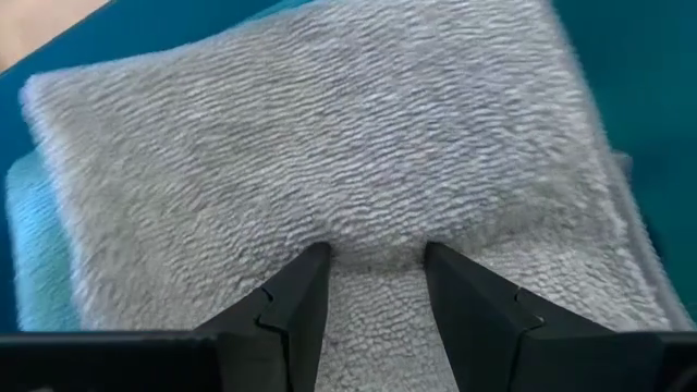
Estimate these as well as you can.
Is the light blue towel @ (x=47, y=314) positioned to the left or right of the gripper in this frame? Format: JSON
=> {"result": "left"}
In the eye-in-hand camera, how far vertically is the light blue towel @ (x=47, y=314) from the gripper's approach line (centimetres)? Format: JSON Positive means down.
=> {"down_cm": 2.1}
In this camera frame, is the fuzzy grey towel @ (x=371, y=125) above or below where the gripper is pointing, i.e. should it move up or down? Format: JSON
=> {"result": "up"}
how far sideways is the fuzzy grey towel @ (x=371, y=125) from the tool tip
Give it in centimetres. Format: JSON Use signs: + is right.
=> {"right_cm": -0.4}
